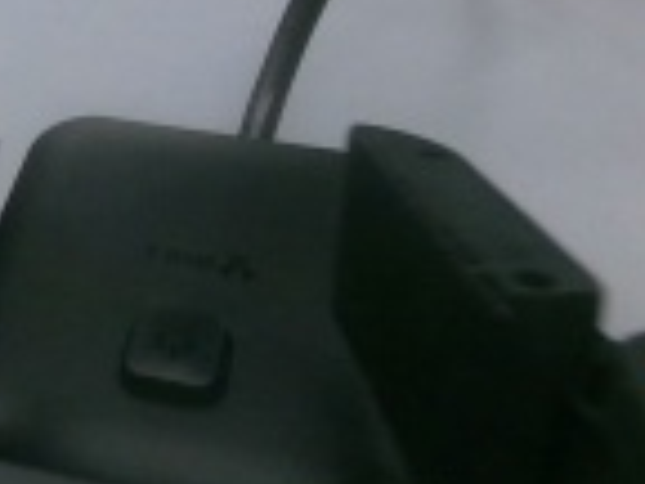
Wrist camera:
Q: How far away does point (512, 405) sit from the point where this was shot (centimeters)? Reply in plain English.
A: It's roughly 7.9 cm from the lens.
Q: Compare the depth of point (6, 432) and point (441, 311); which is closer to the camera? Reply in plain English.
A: Point (441, 311) is closer.
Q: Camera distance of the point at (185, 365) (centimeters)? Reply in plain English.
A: 11.7 cm or so.
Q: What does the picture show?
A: It shows a blurry close-up of a dark device with a button and a cable, next to a dark block-like part, against a pale surface.
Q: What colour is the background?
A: The background is pale grey.
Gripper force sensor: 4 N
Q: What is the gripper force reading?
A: 4 N
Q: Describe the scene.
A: A dark device with rounded corners and a raised, squarish button fills much of the view, with a cable running up from behind it. A dark block-like part with holes along its edge, probably part of the gripper, is on the right. The background is a plain, pale grey surface, and the image is dim and blurry.
